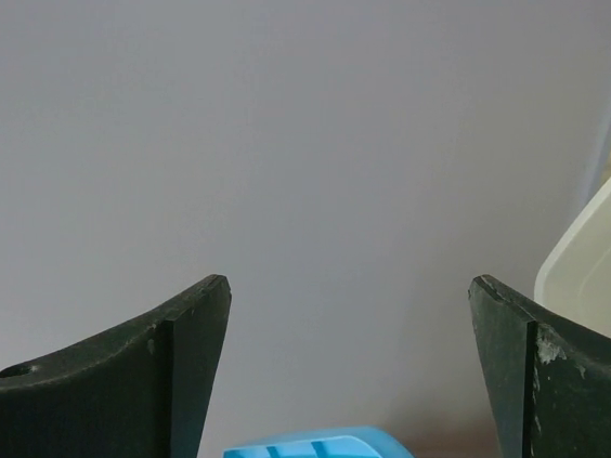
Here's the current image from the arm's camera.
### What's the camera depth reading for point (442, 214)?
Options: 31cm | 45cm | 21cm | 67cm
67cm

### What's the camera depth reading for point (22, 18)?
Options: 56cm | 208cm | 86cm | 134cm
56cm

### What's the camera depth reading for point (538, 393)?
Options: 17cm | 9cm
9cm

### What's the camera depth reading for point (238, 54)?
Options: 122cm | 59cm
59cm

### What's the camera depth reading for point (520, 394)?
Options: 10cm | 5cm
10cm

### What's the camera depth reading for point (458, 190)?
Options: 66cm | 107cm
66cm

